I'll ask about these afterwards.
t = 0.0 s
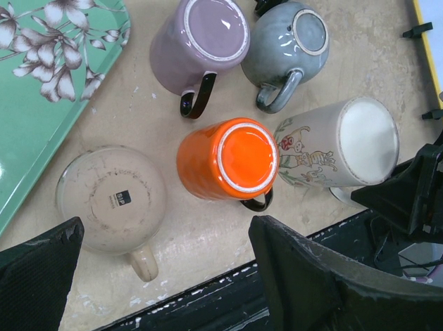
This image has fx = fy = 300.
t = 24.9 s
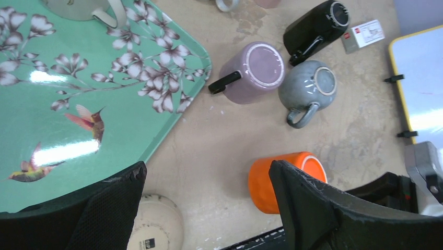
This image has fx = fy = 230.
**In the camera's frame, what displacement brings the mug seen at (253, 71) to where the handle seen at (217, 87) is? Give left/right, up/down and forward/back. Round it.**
left 0.05 m / down 0.02 m / forward 0.02 m

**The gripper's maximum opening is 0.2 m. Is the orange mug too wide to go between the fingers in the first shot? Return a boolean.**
false

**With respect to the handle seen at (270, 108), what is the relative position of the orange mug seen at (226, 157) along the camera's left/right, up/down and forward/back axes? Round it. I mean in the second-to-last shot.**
left 0.06 m / down 0.06 m / back 0.07 m

